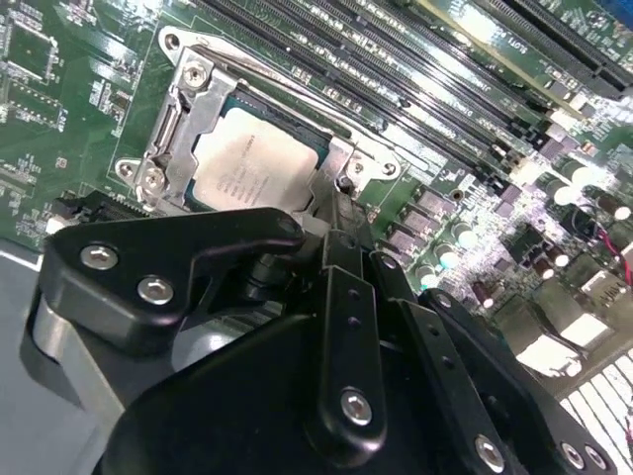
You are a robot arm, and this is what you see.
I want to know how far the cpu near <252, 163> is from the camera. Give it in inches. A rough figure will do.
approximately 6 in
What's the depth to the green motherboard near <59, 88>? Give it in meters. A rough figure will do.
approximately 0.15 m
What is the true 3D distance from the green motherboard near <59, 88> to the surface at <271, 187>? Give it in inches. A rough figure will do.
approximately 4 in
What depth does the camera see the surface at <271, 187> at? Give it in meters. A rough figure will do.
approximately 0.16 m
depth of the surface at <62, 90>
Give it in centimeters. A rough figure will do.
approximately 15 cm
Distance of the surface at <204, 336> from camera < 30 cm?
yes
